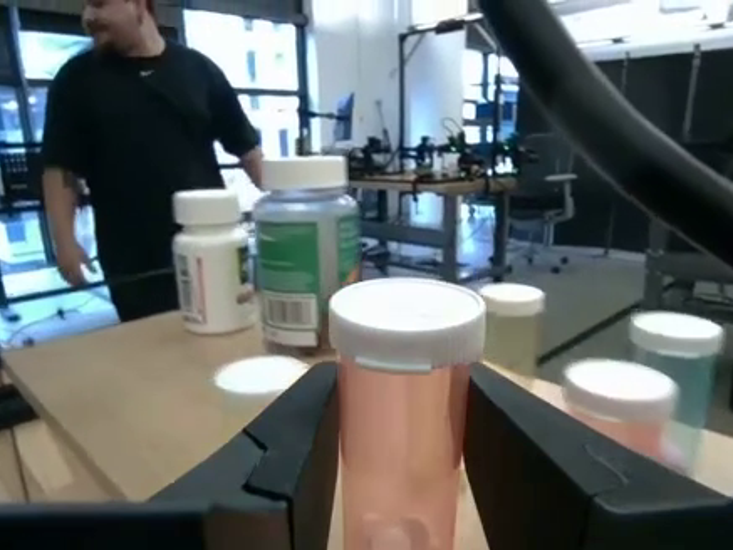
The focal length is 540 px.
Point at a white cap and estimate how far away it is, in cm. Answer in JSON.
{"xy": [405, 321], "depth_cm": 9.0}
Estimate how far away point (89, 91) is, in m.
1.33
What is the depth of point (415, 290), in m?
0.10
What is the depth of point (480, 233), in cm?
406.8
